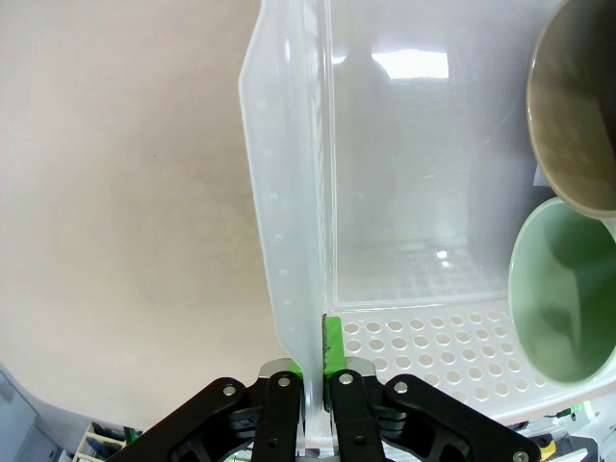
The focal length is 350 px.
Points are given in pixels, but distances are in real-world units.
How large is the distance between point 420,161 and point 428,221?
0.034 m

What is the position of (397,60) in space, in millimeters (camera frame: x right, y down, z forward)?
(38, -75, 133)

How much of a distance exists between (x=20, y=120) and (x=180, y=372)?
0.224 m

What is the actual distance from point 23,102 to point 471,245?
27.6 centimetres

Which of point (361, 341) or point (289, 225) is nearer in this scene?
point (289, 225)

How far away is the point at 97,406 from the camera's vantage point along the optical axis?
12.86 inches

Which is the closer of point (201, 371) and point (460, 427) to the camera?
point (460, 427)

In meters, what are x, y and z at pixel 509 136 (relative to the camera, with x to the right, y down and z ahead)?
(0.098, -0.048, 0.145)

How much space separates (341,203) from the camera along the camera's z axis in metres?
0.171

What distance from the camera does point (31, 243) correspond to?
204 millimetres

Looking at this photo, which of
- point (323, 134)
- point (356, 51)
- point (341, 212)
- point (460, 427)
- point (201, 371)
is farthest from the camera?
point (201, 371)

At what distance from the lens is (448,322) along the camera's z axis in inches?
7.56

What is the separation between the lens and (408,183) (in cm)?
16.3

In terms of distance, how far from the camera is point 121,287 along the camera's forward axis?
0.215 metres

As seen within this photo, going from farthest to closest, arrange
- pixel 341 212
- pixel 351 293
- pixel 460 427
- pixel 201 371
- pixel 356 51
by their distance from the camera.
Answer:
pixel 201 371 → pixel 351 293 → pixel 341 212 → pixel 356 51 → pixel 460 427

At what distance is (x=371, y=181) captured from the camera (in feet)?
0.537

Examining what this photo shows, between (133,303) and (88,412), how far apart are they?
0.877 feet

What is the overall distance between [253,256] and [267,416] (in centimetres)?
11.7

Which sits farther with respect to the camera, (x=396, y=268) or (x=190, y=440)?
(x=396, y=268)

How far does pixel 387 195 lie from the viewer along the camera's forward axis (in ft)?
0.548

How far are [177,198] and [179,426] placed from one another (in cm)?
12.7

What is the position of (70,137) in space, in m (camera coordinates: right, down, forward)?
(-0.134, -0.056, 0.160)

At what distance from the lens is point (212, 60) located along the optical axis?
5.45 inches
